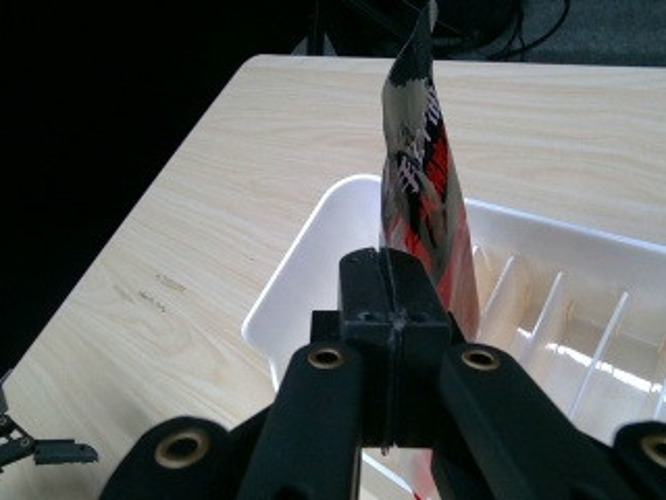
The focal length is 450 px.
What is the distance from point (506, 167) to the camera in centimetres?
34.8

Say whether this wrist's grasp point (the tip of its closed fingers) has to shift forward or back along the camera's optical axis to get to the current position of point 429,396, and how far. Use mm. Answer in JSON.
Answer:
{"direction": "back", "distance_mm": 34}

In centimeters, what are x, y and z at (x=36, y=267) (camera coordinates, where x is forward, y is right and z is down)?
(75.2, -49.9, 3.0)

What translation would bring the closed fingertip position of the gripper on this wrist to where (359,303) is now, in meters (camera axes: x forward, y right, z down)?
(-0.029, -0.003, 0.003)

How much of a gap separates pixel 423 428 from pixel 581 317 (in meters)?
0.226

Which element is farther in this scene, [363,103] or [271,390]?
[363,103]

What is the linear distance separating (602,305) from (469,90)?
0.237m

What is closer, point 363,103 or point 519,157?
point 519,157

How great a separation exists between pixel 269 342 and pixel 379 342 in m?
0.207

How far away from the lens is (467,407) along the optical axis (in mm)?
63

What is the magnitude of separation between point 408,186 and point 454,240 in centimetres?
3.5

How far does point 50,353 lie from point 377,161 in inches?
15.80

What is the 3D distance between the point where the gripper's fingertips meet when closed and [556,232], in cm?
14.3

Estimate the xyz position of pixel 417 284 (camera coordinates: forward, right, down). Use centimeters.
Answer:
(9.0, 1.7, 0.7)

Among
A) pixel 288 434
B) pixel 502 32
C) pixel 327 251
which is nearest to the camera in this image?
pixel 288 434

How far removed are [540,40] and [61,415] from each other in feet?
4.723

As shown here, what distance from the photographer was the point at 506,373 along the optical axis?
0.222 feet

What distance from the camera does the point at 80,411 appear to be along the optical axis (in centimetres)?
42.2

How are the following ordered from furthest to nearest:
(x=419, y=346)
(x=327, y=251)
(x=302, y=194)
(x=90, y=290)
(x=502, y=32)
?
(x=502, y=32), (x=90, y=290), (x=302, y=194), (x=327, y=251), (x=419, y=346)

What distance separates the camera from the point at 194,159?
0.542 m

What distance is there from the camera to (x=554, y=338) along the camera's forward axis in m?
0.260

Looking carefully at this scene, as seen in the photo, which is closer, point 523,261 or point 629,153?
point 523,261

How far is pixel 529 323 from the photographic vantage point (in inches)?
11.09

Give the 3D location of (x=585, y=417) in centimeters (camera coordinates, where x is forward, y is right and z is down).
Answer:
(24.7, 13.8, 9.2)

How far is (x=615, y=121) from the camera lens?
32.8 centimetres

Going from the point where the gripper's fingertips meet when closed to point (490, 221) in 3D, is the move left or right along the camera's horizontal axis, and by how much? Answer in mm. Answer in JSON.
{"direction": "right", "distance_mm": 75}

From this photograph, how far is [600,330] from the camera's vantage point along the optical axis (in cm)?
26.3
